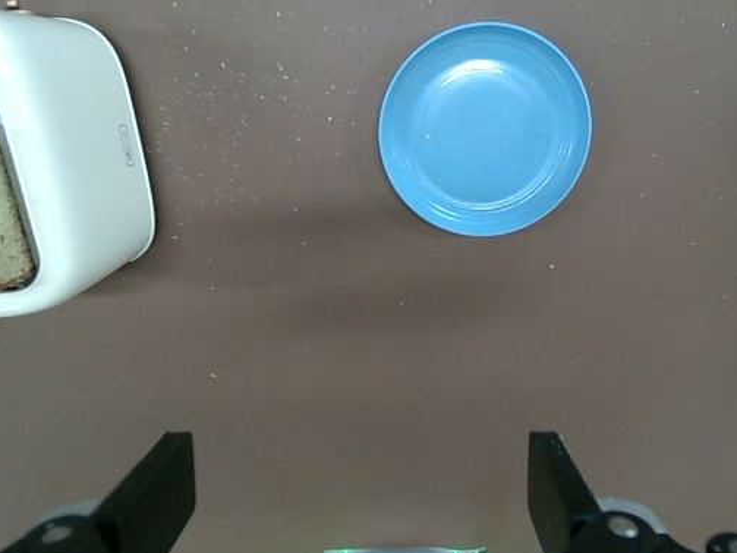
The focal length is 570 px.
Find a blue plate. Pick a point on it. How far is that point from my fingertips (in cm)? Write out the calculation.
Where the fingertips would meet: pixel (363, 443), depth ≈ 16.4 cm
Blue plate: pixel (487, 121), depth ≈ 54.2 cm
Ahead = object depth - fingertip depth = 54.2 - 16.4 = 37.8 cm
Right of the fingertips ≈ 9.4 cm
Down from the fingertips ≈ -16.5 cm
Straight-line distance = √(ahead² + right² + down²) = √(37.8² + 9.4² + (-16.5)²) = 42.3 cm
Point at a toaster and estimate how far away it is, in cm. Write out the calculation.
Pixel: (37, 75)
Edges: (36, 15), (43, 309)
Size in the image = √((43 - 36)² + (309 - 15)²) = 294 px
True size ≈ 22.4 cm
Distance = focal length · true size / size in the image = 570 · 22.4 / 294 = 43.4 cm
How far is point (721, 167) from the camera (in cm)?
56.1
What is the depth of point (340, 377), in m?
0.618
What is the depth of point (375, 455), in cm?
64.4
